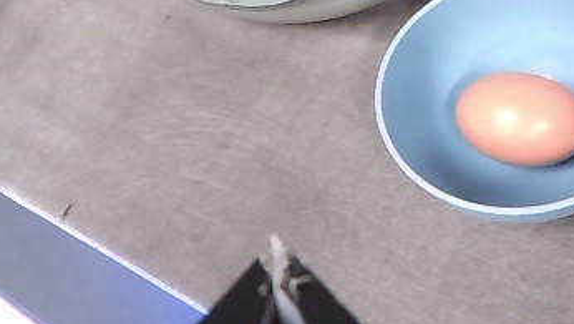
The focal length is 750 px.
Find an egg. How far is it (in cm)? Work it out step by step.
Position in the image: (525, 120)
Edge pixels: (522, 73), (522, 165)
Span in pixels = 165 - 73 = 92 px
Actual span ≈ 4.1 cm
Depth = focal length × actual span / span in pixels = 750 × 4.1 / 92 = 33.4 cm
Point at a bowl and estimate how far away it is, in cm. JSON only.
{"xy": [558, 25], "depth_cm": 35.4}
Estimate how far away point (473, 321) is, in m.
0.336
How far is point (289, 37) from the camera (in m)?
0.447
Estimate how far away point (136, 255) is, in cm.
41.4
